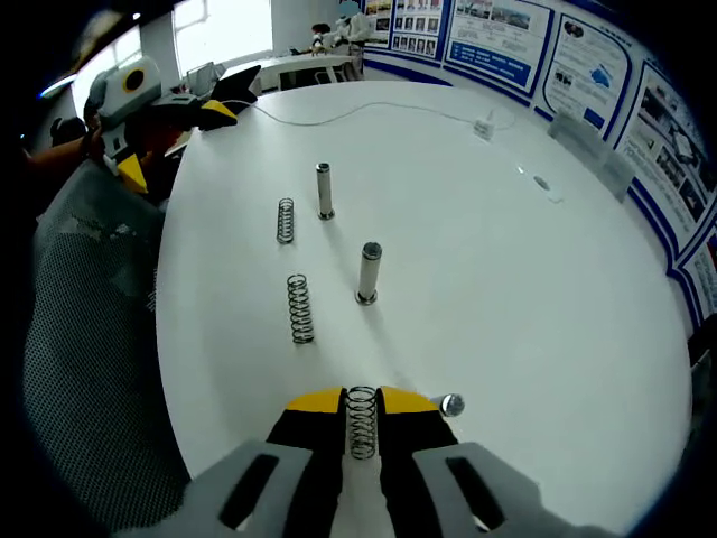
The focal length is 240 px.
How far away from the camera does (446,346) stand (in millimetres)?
165

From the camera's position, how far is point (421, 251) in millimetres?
212

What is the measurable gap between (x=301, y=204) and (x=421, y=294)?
0.500 ft

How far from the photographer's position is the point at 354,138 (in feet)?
1.082

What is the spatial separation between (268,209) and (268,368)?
16.4cm

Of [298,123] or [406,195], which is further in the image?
[298,123]

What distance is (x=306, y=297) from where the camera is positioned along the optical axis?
0.180 metres

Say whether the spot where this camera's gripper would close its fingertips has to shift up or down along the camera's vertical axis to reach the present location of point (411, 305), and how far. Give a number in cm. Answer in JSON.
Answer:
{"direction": "up", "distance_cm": 3.9}

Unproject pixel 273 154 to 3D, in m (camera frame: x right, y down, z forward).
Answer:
(-0.132, -0.181, 0.297)

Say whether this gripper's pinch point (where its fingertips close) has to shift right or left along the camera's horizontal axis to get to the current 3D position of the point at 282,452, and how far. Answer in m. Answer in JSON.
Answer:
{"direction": "left", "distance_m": 0.027}

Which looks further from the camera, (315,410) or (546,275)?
(546,275)

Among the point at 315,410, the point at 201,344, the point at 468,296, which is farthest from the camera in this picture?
the point at 468,296

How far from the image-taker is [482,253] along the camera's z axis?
21.6 cm

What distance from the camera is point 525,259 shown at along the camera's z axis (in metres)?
0.219

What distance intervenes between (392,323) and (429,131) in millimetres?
382

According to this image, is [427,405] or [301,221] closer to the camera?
[427,405]

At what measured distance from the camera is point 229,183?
0.259 meters

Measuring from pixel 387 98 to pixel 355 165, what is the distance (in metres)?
0.397

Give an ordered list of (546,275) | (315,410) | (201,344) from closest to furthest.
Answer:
(315,410) < (201,344) < (546,275)

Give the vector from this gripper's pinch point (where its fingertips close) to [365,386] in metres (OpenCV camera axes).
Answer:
(-0.002, 0.012, 0.022)

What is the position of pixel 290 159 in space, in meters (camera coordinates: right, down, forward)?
(-0.101, -0.162, 0.288)

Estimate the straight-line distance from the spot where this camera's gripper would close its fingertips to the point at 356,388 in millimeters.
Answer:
25

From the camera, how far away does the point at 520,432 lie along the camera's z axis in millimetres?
126

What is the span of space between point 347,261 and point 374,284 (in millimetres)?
46

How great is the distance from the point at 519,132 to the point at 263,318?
0.791 metres

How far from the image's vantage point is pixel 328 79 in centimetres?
161.1

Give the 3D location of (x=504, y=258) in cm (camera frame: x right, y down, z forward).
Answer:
(14.8, -1.9, 21.6)
